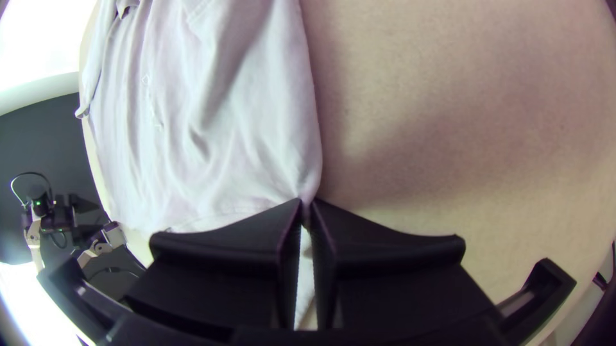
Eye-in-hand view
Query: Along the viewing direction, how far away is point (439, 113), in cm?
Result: 7.6 cm.
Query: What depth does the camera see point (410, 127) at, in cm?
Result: 8.3 cm.
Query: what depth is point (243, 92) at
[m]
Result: 0.109 m.
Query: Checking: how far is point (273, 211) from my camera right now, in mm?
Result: 80 mm.
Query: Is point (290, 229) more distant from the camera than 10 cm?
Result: No.
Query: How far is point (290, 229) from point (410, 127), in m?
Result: 0.061 m.
